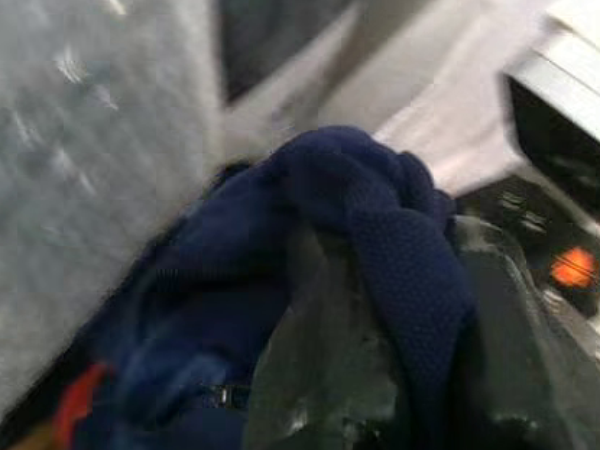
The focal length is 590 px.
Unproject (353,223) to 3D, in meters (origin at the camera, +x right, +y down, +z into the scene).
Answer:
(0.007, 0.000, 0.072)

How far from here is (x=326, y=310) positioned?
0.067 m

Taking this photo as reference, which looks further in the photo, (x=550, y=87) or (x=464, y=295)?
(x=550, y=87)

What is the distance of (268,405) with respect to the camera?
0.064 m

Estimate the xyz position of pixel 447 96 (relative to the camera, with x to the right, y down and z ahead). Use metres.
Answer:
(0.116, -0.101, 0.449)

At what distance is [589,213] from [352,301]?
0.370 ft

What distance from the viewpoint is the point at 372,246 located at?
6.8 cm

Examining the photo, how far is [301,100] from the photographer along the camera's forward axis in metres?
0.402

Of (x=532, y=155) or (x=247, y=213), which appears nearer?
(x=247, y=213)

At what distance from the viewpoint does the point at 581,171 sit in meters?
0.134

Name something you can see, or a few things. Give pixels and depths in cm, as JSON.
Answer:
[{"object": "navy blue garment", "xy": [357, 206], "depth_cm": 7.3}]

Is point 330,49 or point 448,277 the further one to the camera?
point 330,49

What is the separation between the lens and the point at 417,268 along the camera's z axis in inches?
2.57

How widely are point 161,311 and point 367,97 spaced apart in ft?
1.336

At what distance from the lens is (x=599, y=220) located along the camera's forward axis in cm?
15.1

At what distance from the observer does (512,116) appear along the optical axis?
14.2cm

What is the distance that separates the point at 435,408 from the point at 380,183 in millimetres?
29
